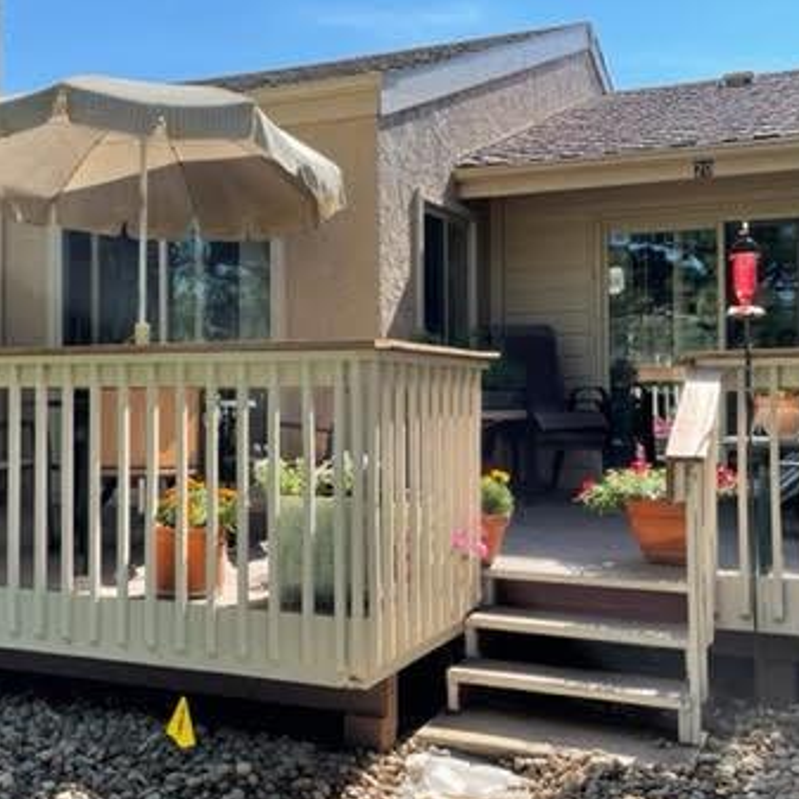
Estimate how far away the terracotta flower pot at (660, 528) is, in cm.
491.0
